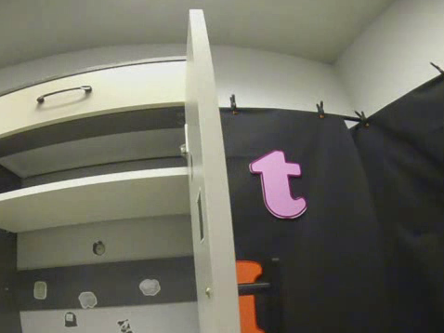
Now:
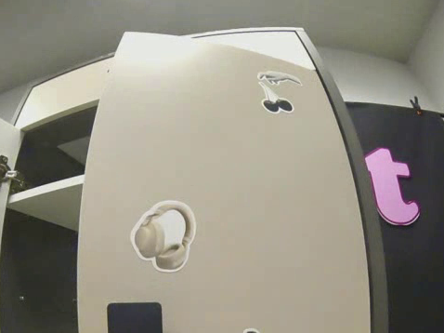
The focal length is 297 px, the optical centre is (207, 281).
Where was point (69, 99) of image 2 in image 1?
[8, 123]
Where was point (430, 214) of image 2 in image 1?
[317, 208]
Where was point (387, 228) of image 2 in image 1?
[273, 221]
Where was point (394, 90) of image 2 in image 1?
[310, 92]
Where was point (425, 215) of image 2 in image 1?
[312, 209]
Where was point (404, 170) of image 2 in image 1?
[295, 170]
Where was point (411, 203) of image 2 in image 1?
[298, 199]
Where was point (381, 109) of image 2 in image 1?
[283, 113]
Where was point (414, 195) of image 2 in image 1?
[303, 192]
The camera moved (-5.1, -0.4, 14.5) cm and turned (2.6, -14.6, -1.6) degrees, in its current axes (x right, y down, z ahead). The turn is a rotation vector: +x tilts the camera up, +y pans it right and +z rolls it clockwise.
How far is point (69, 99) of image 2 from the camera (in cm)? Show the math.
Match in image 1: (8, 123)
Lens distortion: too large to triangulate
Depth ≈ 34.5 cm
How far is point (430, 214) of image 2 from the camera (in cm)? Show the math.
Match in image 1: (317, 208)
Lens distortion: too large to triangulate
Depth ≈ 66.0 cm
